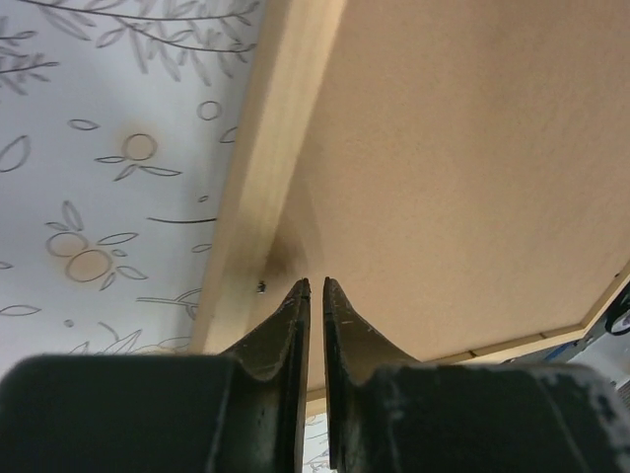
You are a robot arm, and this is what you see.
[request] Could you estimate how far the spot at [20, 338] is from the camera, in centimeters? Just the number.
[reply] 12.4
[request] Tell me if the spot at [272, 211] is beyond 25 cm from the camera.
[reply] No
[request] What distance is the spot at [427, 342] from the camera at, in centimeters? Just the number.
[reply] 24.4
[request] Where along the depth axis is the spot at [290, 188], counting from the camera, in centimeters? Just the number.
[reply] 13.4
[request] State how much farther from the camera the spot at [258, 239] is than the spot at [232, 29]. Report lengths in centimeters. Just the number.
[reply] 3.0
